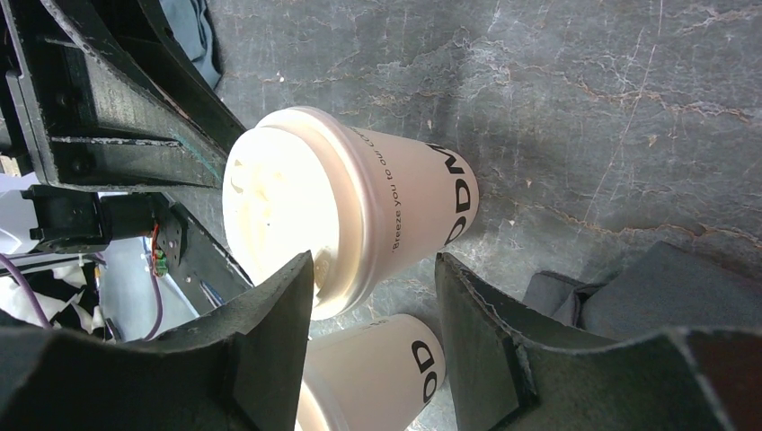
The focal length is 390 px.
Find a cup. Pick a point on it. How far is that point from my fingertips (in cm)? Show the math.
Where the fingertips would meet: at (374, 260), depth ≈ 15.0 cm
Cup: at (350, 193), depth ≈ 14.0 cm
Forward = object depth - fingertip depth = 14.0 - 15.0 = -1.0 cm
Right of the fingertips ≈ -0.9 cm
Down from the fingertips ≈ -2.5 cm
Total distance = sqrt(forward^2 + right^2 + down^2) = sqrt((-1.0)^2 + (-0.9)^2 + (-2.5)^2) = 2.8 cm
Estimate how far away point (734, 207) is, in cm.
15.6
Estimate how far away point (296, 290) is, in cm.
11.4
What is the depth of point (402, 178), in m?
0.167
